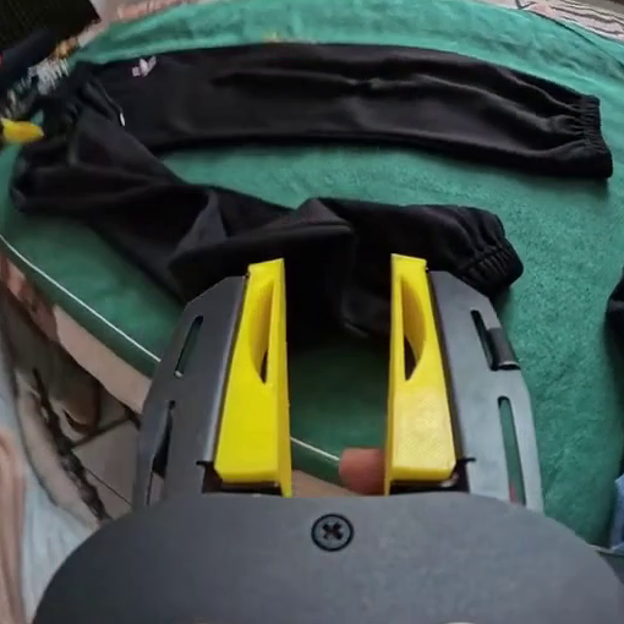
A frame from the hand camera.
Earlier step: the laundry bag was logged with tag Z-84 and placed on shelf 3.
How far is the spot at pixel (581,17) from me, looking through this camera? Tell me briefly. It's 80.0 centimeters away.
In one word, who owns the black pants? Unknown
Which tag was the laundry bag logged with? Tag Z-84
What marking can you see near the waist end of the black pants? There is a small, light-colored logo near the waist end of the black pants.
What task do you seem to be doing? Handling or folding clothes
